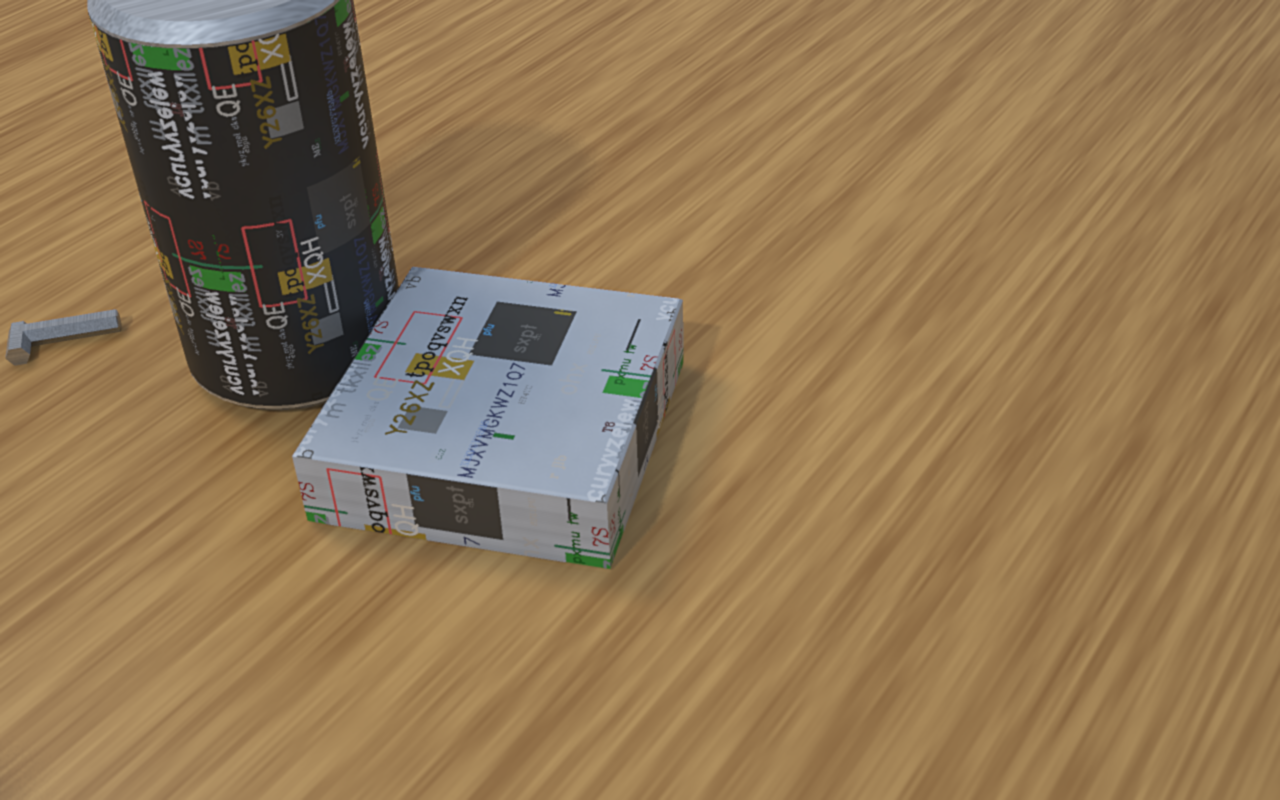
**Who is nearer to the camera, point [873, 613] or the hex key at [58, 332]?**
Point [873, 613].

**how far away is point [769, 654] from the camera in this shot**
35.5 cm.

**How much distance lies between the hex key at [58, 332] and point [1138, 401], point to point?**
32.7 cm.

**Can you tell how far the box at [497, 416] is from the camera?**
38.8 cm.

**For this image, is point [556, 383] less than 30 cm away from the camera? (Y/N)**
N.

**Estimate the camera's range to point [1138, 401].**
42.5 cm.

